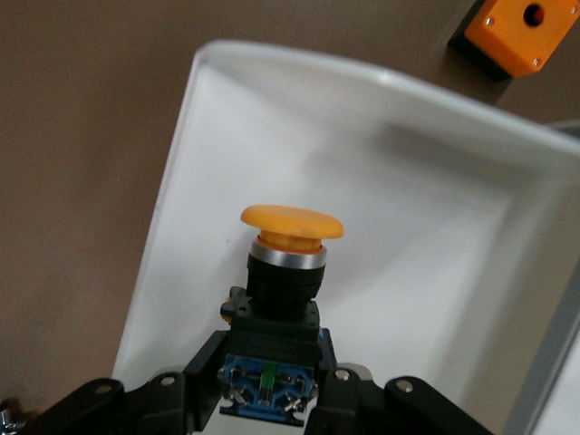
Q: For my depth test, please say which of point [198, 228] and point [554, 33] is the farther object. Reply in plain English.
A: Checking point [198, 228] against point [554, 33], the farther from the camera turns out to be point [554, 33].
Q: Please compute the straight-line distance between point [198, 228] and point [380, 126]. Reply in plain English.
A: Point [198, 228] and point [380, 126] sit about 111 mm from each other.
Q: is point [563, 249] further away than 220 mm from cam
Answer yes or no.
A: no
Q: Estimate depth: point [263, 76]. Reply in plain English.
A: Point [263, 76] is at a depth of 170 mm.
